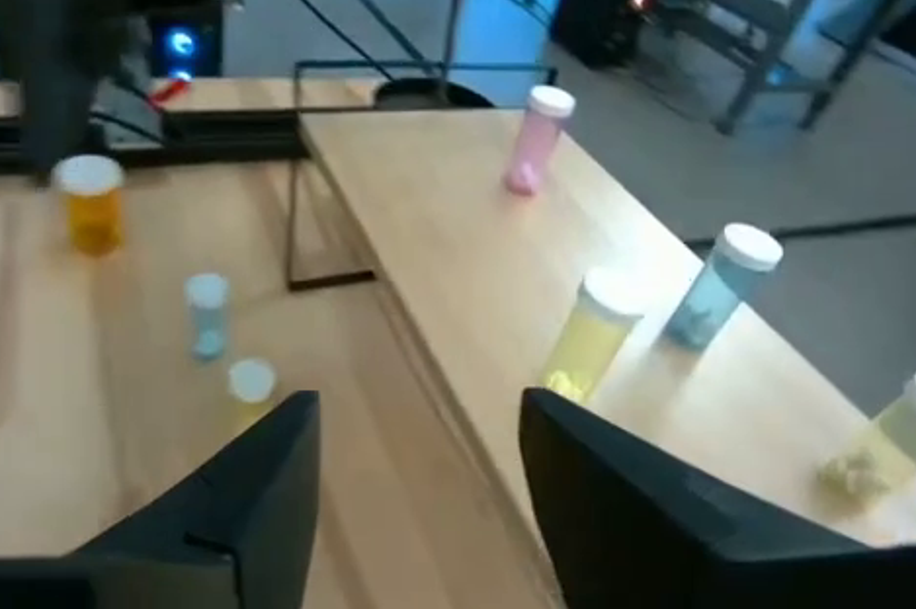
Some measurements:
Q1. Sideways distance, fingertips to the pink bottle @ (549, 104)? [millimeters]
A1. 88 millimetres right

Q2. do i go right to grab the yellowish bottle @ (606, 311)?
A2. Yes

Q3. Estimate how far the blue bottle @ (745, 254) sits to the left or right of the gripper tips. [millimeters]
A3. 152 millimetres right

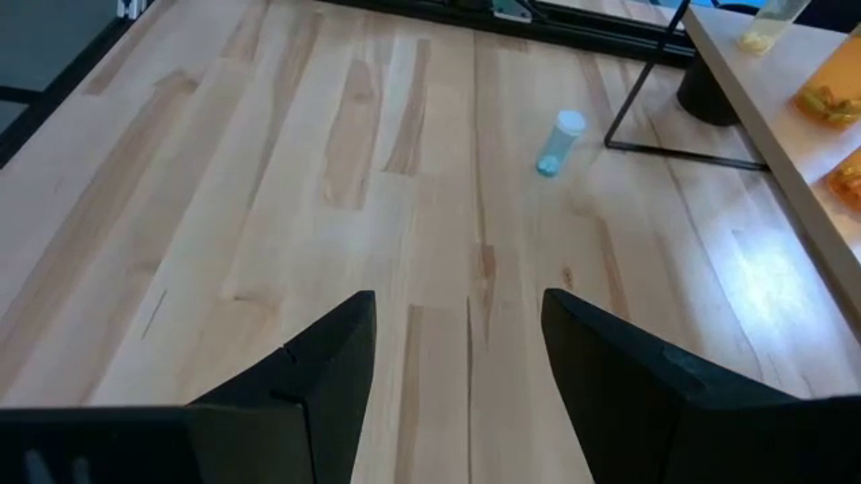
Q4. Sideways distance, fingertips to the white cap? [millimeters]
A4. 113 millimetres right

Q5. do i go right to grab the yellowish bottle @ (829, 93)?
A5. Yes

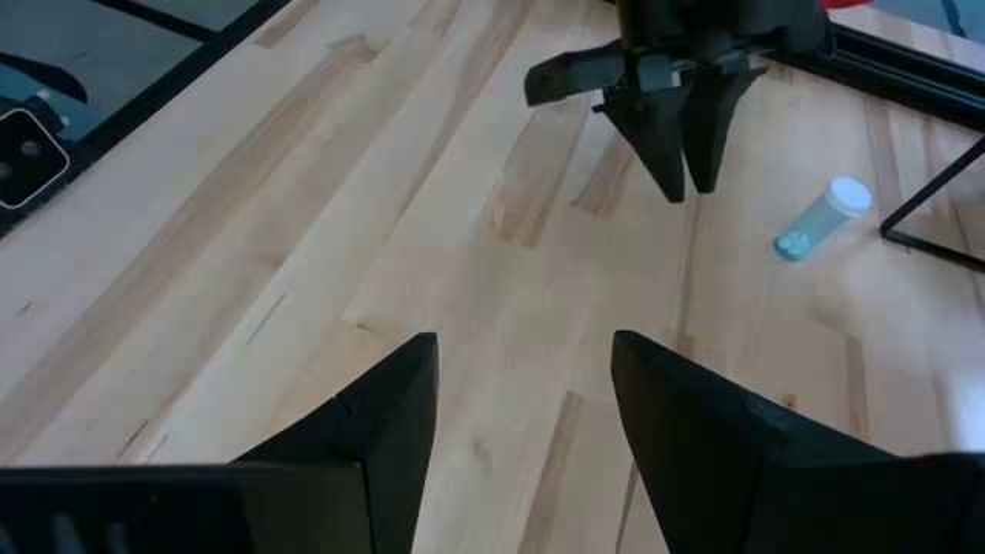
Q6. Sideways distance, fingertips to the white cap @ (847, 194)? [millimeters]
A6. 209 millimetres right

